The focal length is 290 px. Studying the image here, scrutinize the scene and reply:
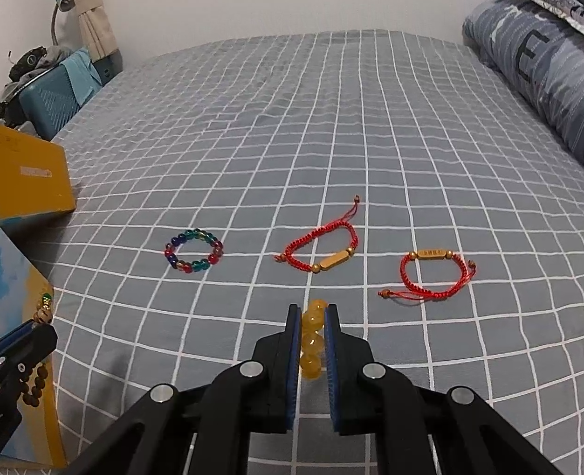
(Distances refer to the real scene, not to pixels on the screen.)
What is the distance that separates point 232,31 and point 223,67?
0.284 metres

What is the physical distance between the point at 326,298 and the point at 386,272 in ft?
0.197

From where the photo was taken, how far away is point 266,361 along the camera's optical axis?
3.18 inches

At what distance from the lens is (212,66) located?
0.766 meters

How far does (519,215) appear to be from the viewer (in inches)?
10.79

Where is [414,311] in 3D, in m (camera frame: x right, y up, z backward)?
(0.100, -0.061, -0.215)

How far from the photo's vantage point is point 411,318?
0.212 m

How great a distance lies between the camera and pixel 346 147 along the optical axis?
0.411 m

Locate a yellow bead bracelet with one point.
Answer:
(310, 341)

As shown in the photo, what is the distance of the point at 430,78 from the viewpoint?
0.602 metres

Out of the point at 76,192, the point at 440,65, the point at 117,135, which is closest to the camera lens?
the point at 76,192

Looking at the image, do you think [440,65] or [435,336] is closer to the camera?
[435,336]

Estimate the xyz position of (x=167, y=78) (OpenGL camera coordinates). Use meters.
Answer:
(-0.417, 0.518, -0.774)

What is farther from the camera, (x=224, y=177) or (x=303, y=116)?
(x=303, y=116)

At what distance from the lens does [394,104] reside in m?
0.517

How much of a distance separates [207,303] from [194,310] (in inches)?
0.54

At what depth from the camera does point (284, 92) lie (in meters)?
0.589

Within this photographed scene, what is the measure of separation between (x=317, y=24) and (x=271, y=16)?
0.171 metres
